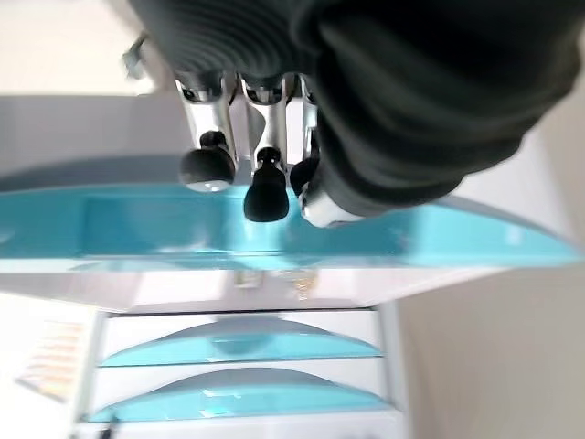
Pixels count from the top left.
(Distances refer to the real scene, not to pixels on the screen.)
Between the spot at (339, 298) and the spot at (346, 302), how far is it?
13 mm
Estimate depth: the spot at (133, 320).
432 mm
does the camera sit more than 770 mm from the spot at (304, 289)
no
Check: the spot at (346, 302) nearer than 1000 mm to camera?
yes
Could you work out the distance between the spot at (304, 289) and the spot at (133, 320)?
270 mm
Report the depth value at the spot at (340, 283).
457 mm
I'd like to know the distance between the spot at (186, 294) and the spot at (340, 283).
250 mm
